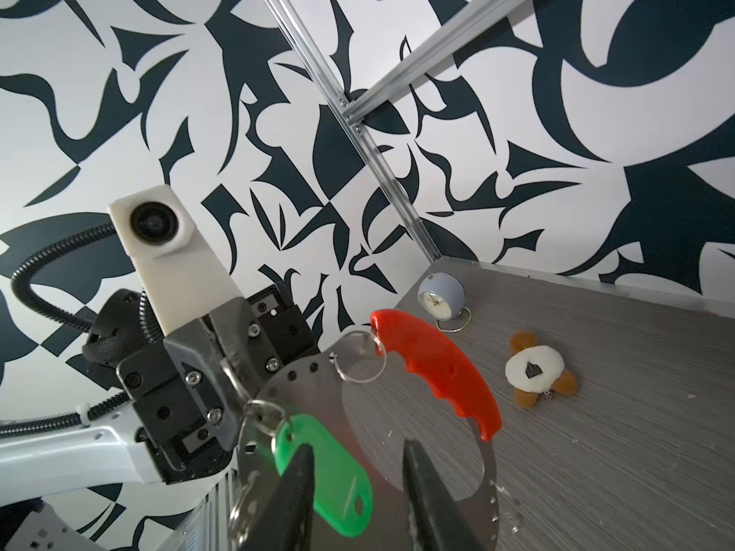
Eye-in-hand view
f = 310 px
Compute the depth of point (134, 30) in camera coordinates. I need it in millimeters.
about 541 millimeters
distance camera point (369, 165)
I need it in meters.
about 0.776 meters
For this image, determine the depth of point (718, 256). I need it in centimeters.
about 37.3 centimeters
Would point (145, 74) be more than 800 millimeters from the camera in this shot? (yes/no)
no
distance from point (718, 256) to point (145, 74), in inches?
about 35.4 inches
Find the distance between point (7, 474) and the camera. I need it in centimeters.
about 22.4 centimeters
